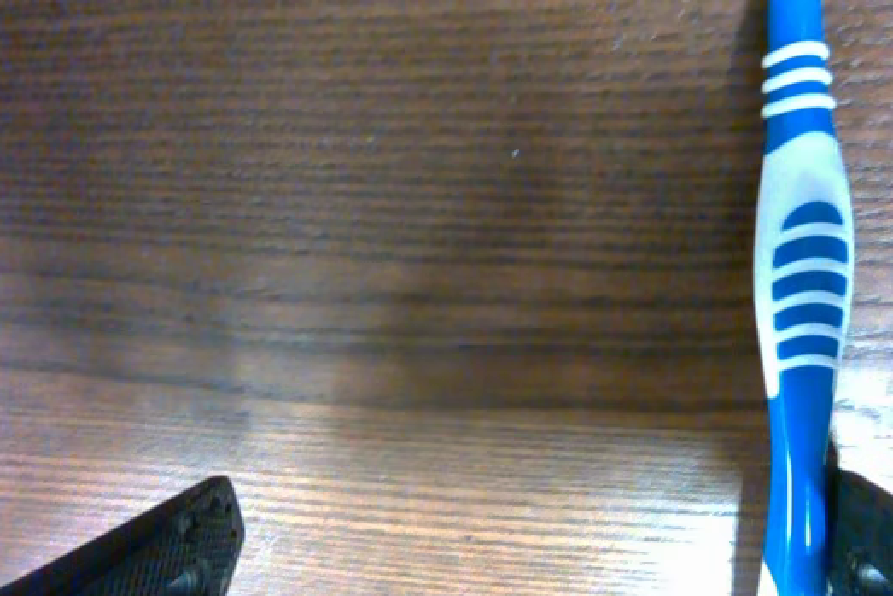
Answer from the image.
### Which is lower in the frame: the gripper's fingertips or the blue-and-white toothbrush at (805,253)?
the gripper's fingertips

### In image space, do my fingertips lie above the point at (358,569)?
yes

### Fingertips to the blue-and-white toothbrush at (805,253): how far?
6.2 centimetres

